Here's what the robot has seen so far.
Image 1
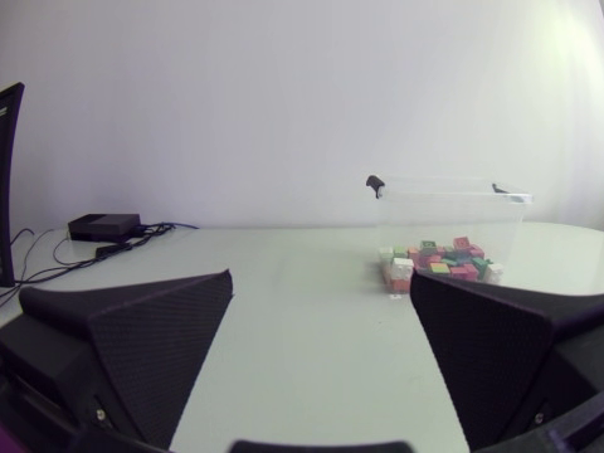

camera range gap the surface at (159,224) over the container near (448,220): 402 mm
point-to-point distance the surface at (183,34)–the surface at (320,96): 468 mm
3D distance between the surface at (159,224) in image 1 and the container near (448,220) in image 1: 773 mm
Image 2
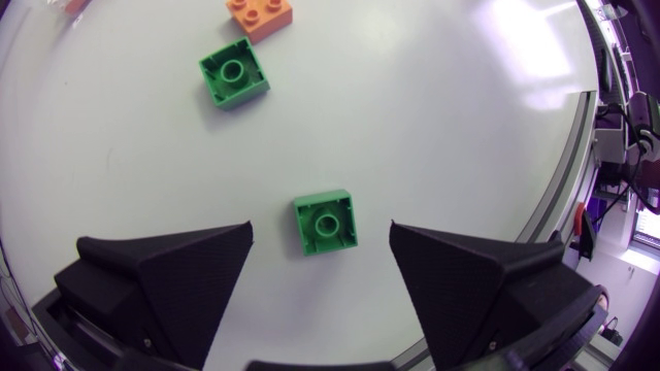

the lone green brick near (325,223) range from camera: 136 mm
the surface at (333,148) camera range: 146 mm
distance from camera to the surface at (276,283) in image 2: 151 mm
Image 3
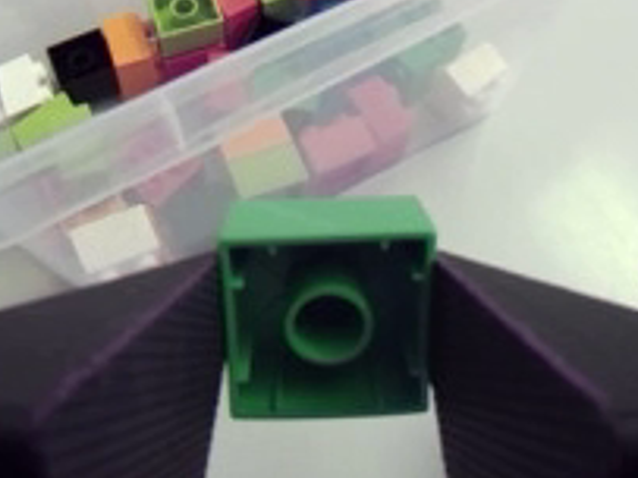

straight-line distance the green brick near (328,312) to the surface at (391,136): 203 mm
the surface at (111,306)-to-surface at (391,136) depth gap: 230 mm
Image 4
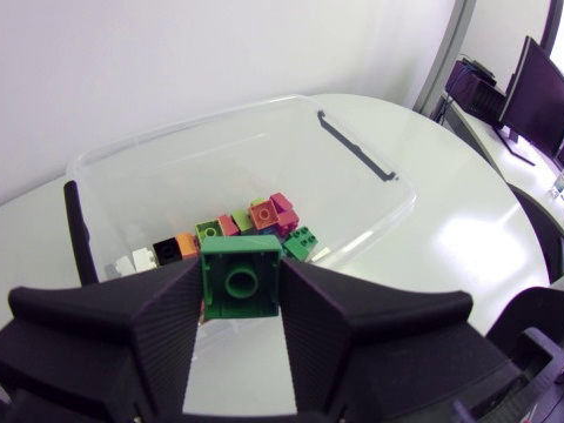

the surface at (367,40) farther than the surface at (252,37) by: 258 mm
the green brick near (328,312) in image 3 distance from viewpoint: 111 mm
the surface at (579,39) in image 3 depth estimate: 393 mm
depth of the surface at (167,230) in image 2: 139 mm
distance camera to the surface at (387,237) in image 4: 431 mm
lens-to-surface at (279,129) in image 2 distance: 141 mm
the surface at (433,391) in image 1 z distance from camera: 248 mm
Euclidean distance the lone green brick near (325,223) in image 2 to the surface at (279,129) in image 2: 63 mm
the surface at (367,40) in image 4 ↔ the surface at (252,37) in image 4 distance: 477 mm
